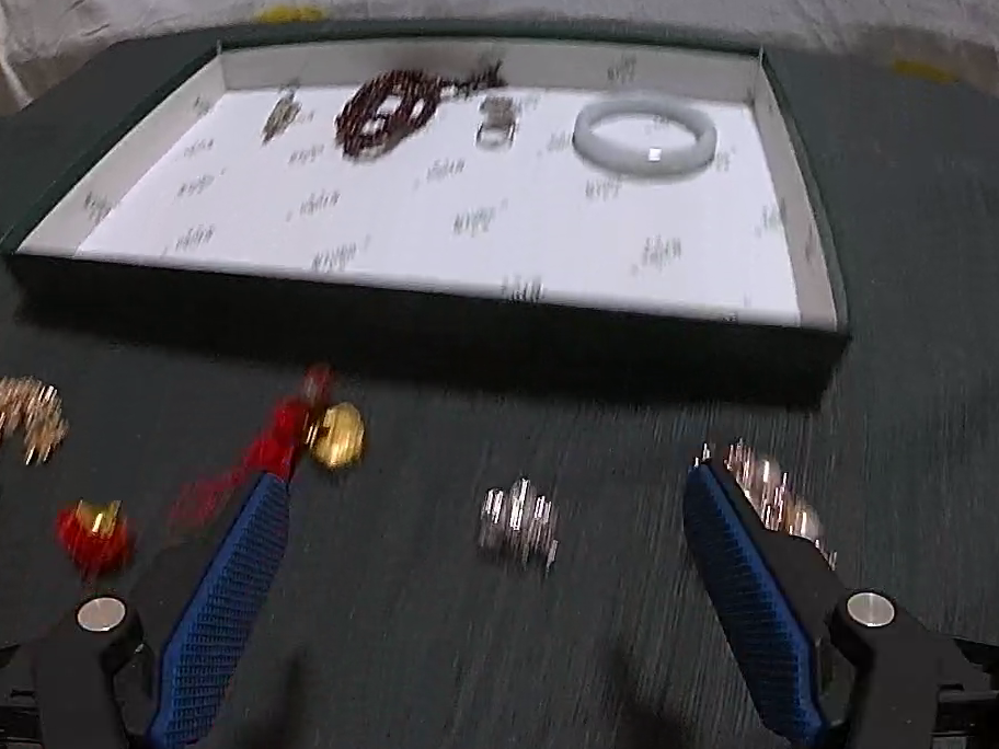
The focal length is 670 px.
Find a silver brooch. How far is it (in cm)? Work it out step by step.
Location: (517, 528)
Edges: (481, 515), (556, 527)
Span in the image = √((556 − 481)² + (527 − 515)²) = 76 px
True span ≈ 2.0 cm
Distance = focal length × true span ÷ span in the image = 670 × 2.0 ÷ 76 = 17.6 cm
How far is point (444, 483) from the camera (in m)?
0.184
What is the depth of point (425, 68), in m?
0.357
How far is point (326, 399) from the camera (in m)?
0.199
